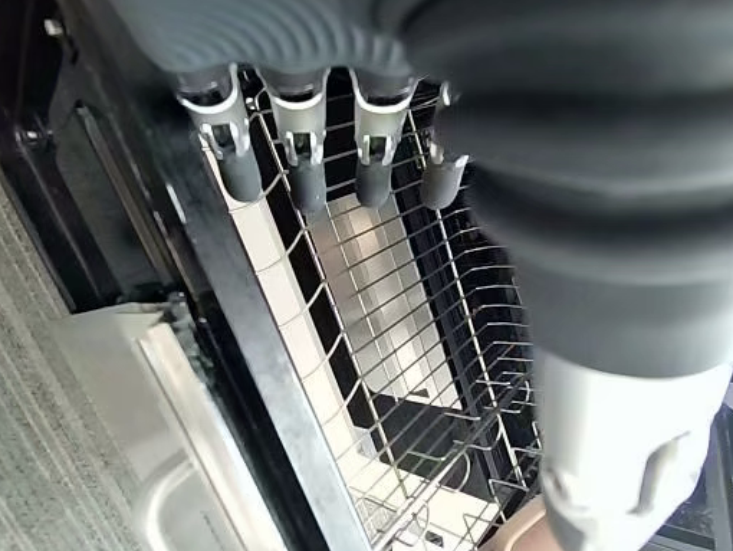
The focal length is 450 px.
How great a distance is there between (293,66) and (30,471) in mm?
701

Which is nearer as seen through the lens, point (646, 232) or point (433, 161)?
point (646, 232)

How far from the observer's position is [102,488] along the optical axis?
0.61 metres

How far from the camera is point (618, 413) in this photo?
59mm

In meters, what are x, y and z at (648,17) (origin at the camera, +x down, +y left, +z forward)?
(-0.021, -0.023, 0.037)

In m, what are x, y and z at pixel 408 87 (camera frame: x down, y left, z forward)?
(-0.048, -0.011, 0.115)

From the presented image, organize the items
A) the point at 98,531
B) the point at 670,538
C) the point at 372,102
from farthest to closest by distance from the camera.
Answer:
the point at 98,531 > the point at 670,538 > the point at 372,102

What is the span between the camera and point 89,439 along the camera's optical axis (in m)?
0.60

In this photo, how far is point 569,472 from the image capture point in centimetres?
6.9

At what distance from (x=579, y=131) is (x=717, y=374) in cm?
3.6

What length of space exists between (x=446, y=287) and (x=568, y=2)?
0.46 metres

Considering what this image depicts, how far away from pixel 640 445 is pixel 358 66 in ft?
0.23

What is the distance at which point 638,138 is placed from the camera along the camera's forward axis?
0.04m

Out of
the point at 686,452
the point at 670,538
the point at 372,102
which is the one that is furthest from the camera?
the point at 670,538

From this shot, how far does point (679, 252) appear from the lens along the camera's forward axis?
4.7 centimetres

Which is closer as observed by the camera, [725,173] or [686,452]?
[725,173]

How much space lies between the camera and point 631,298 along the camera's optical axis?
0.05m

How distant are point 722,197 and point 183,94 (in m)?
0.11

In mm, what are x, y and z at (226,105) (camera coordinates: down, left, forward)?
(-45, 37, 121)

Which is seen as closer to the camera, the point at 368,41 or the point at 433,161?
the point at 368,41

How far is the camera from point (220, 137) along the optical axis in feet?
0.43

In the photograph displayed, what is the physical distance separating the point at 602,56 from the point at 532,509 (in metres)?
0.41

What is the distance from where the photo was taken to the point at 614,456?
63 mm
